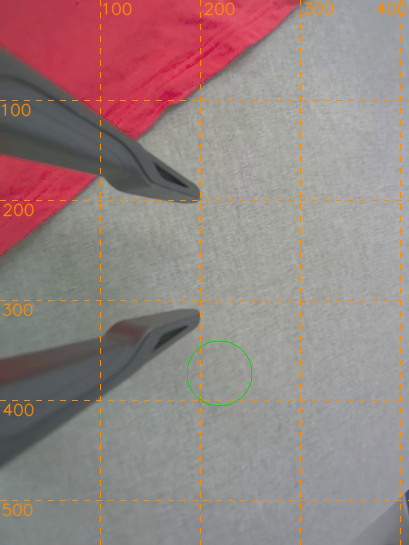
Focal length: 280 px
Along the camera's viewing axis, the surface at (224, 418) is 0.167 m out.
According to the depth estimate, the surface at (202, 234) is 0.165 m from the camera.
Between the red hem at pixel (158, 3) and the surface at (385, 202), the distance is 0.220 m.
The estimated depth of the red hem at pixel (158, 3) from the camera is 0.157 m.
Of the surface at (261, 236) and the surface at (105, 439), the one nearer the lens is the surface at (105, 439).
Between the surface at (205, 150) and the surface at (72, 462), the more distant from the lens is the surface at (205, 150).
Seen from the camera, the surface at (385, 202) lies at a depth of 0.221 m.
